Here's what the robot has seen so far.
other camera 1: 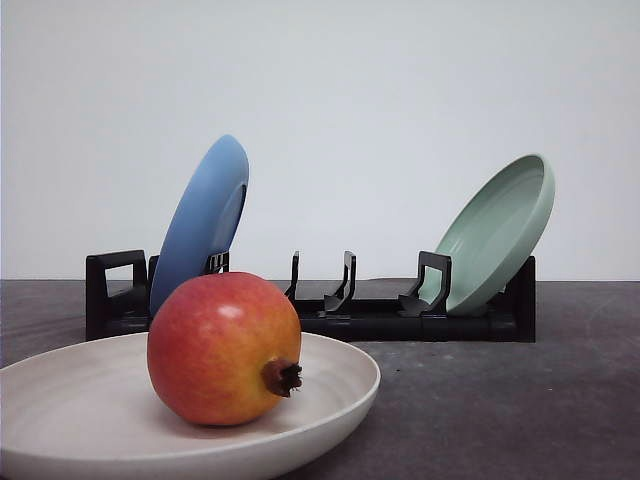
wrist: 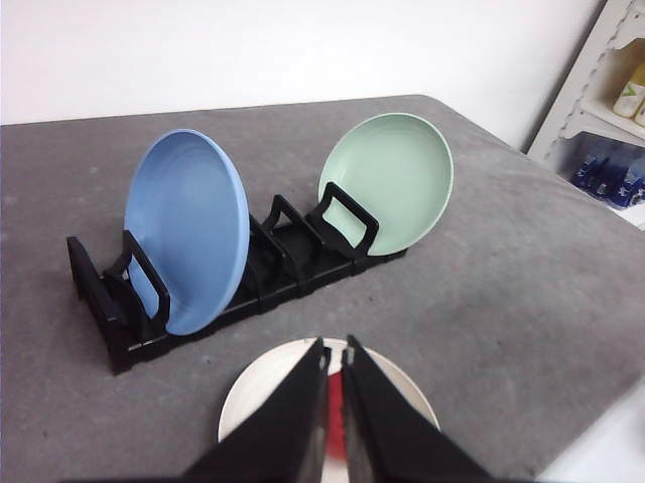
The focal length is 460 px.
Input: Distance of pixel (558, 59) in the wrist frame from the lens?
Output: 1.492 m.
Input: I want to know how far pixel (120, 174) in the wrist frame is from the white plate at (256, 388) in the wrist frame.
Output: 0.405 m.
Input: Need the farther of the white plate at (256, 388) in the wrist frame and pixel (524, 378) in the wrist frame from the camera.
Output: Pixel (524, 378) in the wrist frame.
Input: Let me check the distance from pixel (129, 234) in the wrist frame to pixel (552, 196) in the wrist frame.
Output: 0.779 m.
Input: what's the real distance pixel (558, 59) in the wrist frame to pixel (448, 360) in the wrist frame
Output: 1.341 m.
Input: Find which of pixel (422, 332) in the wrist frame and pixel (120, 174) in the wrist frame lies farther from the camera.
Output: Pixel (120, 174) in the wrist frame.
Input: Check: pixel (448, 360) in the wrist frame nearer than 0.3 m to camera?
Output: Nope.
